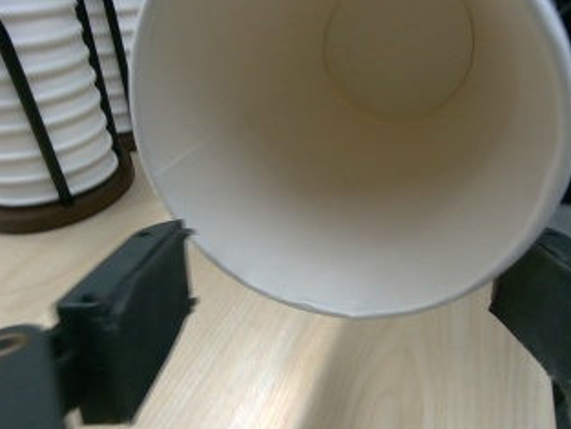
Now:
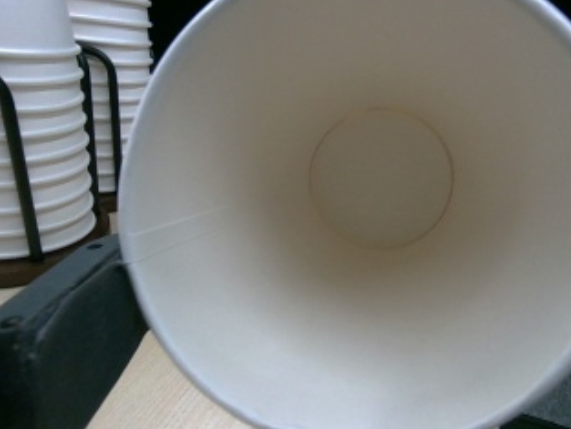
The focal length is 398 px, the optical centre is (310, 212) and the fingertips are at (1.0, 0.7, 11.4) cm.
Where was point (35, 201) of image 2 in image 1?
[53, 143]
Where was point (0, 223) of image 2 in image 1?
[25, 168]
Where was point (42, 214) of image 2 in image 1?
[63, 156]
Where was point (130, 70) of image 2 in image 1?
out of view
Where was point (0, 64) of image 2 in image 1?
out of view
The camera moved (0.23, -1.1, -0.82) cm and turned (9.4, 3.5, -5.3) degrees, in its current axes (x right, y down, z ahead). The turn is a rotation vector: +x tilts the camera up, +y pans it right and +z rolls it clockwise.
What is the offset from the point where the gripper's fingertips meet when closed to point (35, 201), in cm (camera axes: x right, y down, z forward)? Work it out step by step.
Same point in image 1: (53, 143)
Lens distortion: small, but the point shifts too little to triangulate reliably
Depth by eye: about 23.1 cm
Right of the camera: about -16.2 cm
Down from the camera: about -0.6 cm
From the fingertips = (right, down, depth) - fingertips = (-16.2, -0.6, 23.1) - (1.0, 0.7, 11.4) = (-17.2, -1.3, 11.7) cm
Between the fingers? no
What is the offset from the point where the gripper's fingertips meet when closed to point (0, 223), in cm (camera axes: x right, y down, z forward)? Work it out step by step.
Same point in image 1: (25, 168)
Lens distortion: small, but the point shifts too little to triangulate reliably
Depth by eye: about 22.7 cm
Right of the camera: about -17.9 cm
Down from the camera: about 0.7 cm
From the fingertips = (right, down, depth) - fingertips = (-17.9, 0.7, 22.7) - (1.0, 0.7, 11.4) = (-18.9, 0.0, 11.3) cm
Between the fingers? no
